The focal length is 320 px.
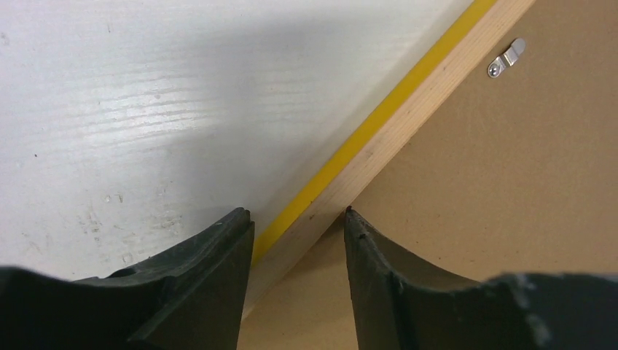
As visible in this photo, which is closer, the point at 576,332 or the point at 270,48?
the point at 576,332

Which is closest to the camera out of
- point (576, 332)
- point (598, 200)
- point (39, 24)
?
point (576, 332)

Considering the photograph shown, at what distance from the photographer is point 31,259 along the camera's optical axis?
132mm

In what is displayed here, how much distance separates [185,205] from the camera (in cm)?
14.2

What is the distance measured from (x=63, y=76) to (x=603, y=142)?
27.3 cm

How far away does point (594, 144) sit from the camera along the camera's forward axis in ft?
0.591

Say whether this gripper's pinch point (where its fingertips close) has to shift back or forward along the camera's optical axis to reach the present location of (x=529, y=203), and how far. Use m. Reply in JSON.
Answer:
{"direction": "forward", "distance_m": 0.030}

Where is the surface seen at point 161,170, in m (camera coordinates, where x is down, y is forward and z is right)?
(-0.003, 0.135, -0.063)

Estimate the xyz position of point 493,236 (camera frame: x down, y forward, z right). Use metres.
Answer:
(0.033, 0.179, 0.106)

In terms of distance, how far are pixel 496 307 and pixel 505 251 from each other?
0.595ft

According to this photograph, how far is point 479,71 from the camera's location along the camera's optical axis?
152mm

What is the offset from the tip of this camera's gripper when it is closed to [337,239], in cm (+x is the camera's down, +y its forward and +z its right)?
(1.3, 0.7, 2.0)

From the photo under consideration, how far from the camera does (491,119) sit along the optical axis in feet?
0.524

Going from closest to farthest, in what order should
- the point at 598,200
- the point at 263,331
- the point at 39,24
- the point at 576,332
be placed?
1. the point at 576,332
2. the point at 39,24
3. the point at 263,331
4. the point at 598,200

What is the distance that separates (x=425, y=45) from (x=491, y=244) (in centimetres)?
11.7

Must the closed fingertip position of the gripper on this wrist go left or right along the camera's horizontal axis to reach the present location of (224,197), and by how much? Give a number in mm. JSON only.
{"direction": "left", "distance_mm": 33}

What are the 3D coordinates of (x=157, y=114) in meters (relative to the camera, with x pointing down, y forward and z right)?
(-0.027, 0.129, -0.062)

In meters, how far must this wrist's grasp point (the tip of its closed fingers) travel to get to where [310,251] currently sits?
0.021

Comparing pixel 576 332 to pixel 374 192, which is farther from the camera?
pixel 374 192

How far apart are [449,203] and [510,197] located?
0.040 m

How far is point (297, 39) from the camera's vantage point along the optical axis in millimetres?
134

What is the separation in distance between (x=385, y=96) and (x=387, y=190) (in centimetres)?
4.5

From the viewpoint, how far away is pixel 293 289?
0.158m

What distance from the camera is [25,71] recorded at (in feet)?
0.378

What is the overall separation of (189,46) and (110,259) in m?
0.099

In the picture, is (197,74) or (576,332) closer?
(576,332)

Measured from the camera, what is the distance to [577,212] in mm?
190
